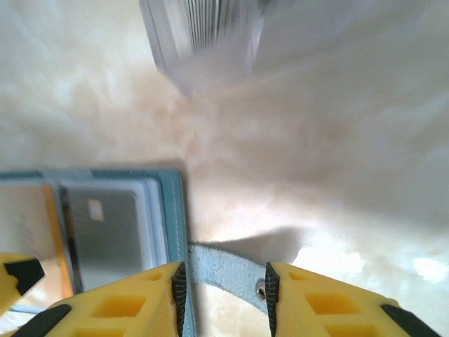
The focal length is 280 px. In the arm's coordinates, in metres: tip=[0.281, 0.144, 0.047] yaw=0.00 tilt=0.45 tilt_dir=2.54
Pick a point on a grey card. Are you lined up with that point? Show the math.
Grey card: at (105, 232)
Where the gripper would land: (258, 229)
Gap right in the picture ≈ -0.082 m
Gap up in the picture ≈ -0.008 m
Picture right, in the arm's axes = (cos(yaw), sin(yaw)) = (cos(0.00), sin(0.00)) = (1.000, 0.000)
Picture up, in the arm's axes = (-sin(yaw), cos(yaw)) = (0.000, 1.000)
Move = gap right * picture right + gap up * picture up = -0.082 * (1.000, 0.000) + (-0.008) * (0.000, 1.000) = (-0.082, -0.008) m
Target = tip + move = (0.281, 0.144) + (-0.082, -0.008) = (0.199, 0.136) m
Distance to move = sqrt((-0.082)^2 + (-0.008)^2) = 0.082 m
Lined up (within 0.02 m)? 0.082 >= 0.02, so no
